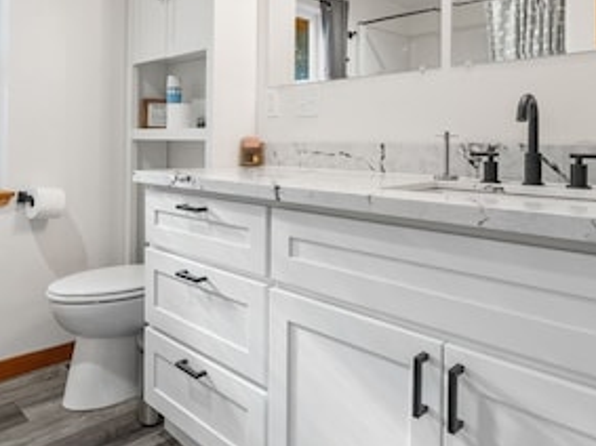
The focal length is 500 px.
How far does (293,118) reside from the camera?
2.04 metres

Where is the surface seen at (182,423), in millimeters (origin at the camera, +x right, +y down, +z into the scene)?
(-367, 602, 1630)

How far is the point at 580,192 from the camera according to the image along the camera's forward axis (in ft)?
4.04

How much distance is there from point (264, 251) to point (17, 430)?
125 cm

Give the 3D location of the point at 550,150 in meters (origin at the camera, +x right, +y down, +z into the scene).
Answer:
(0.68, -0.21, 1.38)

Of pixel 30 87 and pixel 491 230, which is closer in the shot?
pixel 491 230

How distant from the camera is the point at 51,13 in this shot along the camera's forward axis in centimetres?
213

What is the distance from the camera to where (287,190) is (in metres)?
1.17

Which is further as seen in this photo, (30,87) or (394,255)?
(30,87)

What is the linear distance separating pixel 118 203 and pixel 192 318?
4.01 feet

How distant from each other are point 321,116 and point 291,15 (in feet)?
1.55

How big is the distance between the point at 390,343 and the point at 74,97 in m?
1.96

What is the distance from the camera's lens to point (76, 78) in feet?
7.45

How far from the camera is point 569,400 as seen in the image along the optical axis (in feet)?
2.80

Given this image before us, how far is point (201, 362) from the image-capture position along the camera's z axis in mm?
1522

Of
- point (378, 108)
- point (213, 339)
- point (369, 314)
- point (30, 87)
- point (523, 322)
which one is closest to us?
point (523, 322)

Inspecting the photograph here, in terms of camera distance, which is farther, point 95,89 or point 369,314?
point 95,89

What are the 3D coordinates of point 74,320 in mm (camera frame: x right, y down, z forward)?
(-834, 346, 1865)

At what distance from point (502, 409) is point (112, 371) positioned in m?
1.55

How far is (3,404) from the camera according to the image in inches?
79.0

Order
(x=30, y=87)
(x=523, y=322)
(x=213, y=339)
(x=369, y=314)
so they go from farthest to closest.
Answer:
(x=30, y=87)
(x=213, y=339)
(x=369, y=314)
(x=523, y=322)

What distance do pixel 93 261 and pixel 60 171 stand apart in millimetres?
484

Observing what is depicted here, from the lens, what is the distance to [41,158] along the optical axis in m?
2.21
